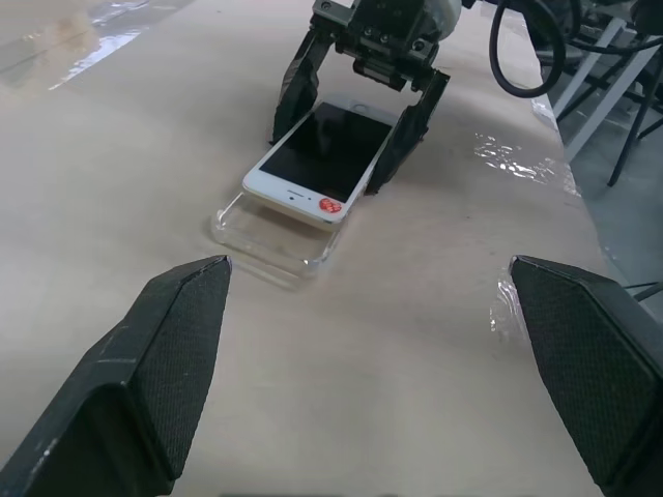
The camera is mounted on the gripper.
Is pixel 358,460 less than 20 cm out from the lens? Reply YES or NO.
YES
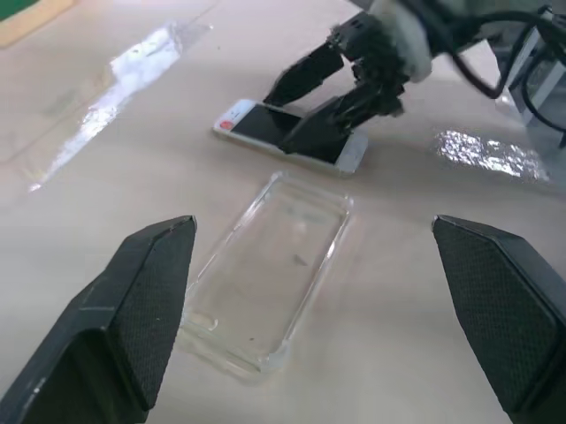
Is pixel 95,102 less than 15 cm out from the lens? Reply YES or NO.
NO
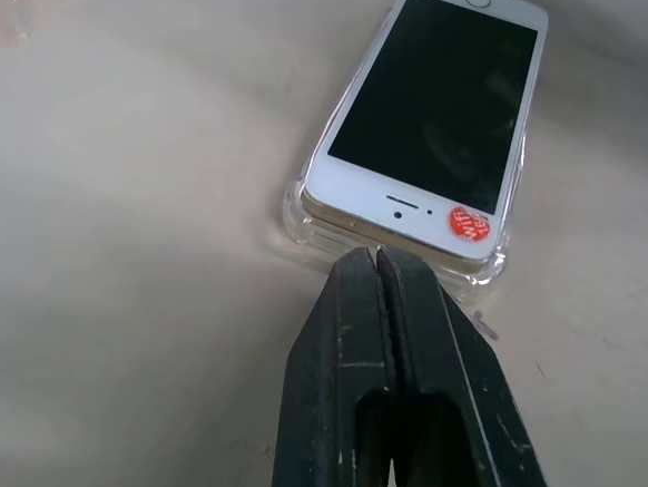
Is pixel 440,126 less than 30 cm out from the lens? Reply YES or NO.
YES
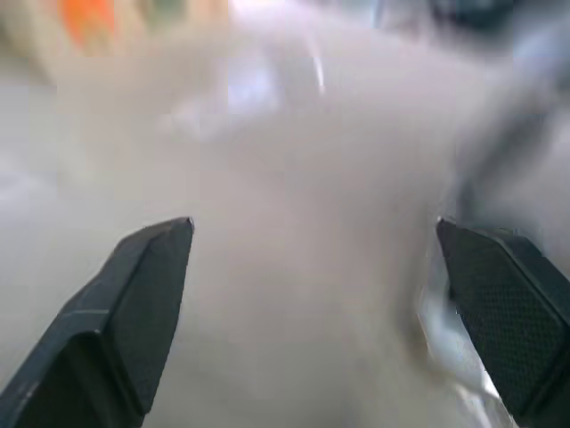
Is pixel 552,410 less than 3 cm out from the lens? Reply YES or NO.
NO
